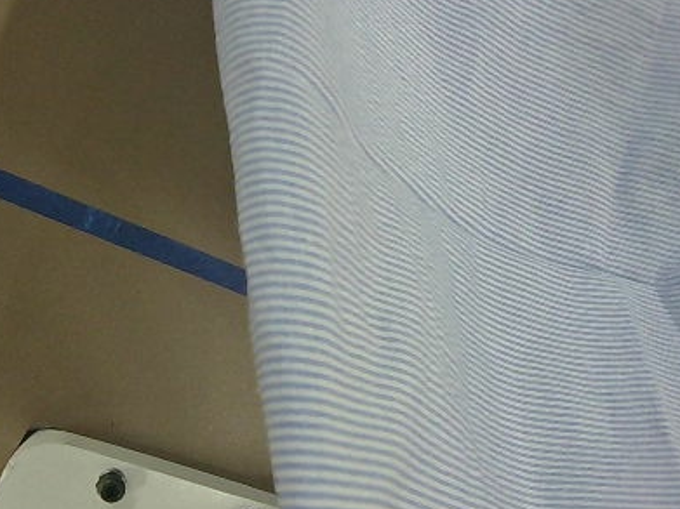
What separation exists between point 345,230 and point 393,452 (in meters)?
0.051

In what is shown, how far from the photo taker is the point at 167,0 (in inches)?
11.49

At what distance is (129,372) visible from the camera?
0.314 meters

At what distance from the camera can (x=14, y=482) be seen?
301 mm

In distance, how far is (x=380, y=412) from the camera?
176mm

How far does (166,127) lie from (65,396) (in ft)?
0.368

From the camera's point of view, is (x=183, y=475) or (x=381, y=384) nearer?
(x=381, y=384)

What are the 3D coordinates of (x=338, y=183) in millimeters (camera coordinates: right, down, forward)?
(-1, -17, 192)

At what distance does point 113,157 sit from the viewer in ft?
0.972

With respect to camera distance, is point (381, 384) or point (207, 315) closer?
point (381, 384)

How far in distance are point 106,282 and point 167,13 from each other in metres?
0.104

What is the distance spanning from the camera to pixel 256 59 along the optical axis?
18.7 centimetres

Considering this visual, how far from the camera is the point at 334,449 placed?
0.161 meters

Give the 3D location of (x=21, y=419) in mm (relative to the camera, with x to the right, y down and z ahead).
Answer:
(-123, 64, 303)

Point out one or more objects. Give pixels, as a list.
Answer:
- cloth (517,270)

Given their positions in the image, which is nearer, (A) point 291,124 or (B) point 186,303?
(A) point 291,124

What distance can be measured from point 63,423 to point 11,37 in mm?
147

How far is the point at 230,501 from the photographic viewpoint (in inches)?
13.18
